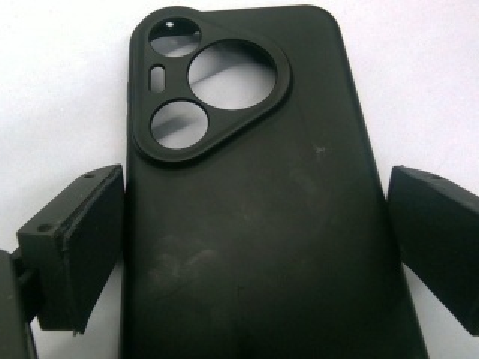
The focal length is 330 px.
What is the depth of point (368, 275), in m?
0.078
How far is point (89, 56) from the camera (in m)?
0.127
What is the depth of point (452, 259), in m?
0.068
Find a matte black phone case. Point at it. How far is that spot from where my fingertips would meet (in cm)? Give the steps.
Where the fingertips would meet: pixel (250, 185), depth ~ 11.2 cm
Matte black phone case: pixel (264, 275), depth ~ 7.9 cm
Ahead = object depth - fingertip depth = 7.9 - 11.2 = -3.3 cm
Right of the fingertips ~ 0.0 cm
Down from the fingertips ~ 2.1 cm
Straight-line distance = sqrt(ahead**2 + right**2 + down**2) = sqrt((-3.3)**2 + 0.0**2 + 2.1**2) = 3.9 cm
